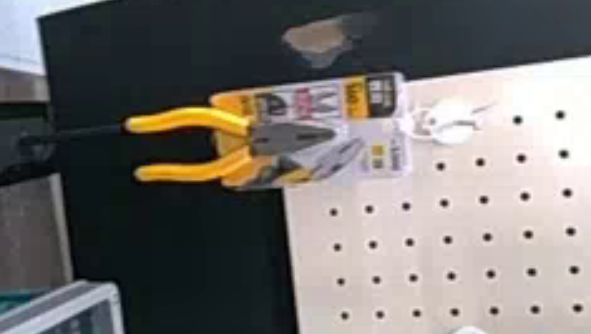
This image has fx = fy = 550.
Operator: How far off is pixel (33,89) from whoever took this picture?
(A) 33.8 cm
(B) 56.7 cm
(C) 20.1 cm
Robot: B
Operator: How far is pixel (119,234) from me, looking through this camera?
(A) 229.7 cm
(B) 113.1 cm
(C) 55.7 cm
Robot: C
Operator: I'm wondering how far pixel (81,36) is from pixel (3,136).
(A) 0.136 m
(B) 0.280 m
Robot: A
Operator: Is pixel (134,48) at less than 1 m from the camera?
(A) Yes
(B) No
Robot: A
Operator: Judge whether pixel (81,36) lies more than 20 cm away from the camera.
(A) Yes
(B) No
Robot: A
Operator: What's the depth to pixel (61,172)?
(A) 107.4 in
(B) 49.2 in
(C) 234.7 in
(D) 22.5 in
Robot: D
